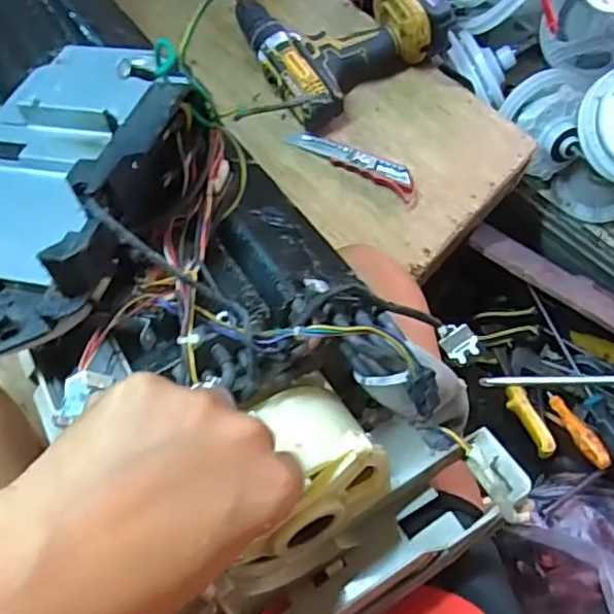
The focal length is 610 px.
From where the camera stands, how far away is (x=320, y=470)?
0.294 m

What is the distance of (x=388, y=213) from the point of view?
2.282 ft

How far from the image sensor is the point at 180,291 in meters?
0.292

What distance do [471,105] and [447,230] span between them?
166 millimetres

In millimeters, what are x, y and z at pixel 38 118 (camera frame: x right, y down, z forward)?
(-155, -108, 352)

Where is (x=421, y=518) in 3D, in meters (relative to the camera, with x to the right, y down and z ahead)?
(0.073, 0.134, 0.387)

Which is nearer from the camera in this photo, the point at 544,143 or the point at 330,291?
the point at 330,291

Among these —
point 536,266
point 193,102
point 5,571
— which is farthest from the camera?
point 536,266

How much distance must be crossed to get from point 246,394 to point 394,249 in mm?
421

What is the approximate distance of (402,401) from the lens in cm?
33.7

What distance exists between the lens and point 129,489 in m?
0.194

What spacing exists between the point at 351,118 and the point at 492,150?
0.557 ft

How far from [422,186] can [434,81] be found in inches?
5.55

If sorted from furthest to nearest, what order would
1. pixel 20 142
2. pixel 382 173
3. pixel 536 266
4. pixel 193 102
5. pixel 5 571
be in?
pixel 536 266 → pixel 382 173 → pixel 20 142 → pixel 193 102 → pixel 5 571

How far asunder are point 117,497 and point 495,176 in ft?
2.035

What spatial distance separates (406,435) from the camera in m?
0.393

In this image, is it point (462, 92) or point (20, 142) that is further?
point (462, 92)

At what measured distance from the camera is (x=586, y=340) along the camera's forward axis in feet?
2.862

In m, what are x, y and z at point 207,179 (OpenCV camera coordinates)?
(-0.053, -0.067, 0.323)

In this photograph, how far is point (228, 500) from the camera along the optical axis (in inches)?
8.00

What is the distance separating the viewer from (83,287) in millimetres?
275

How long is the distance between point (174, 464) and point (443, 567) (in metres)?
0.229
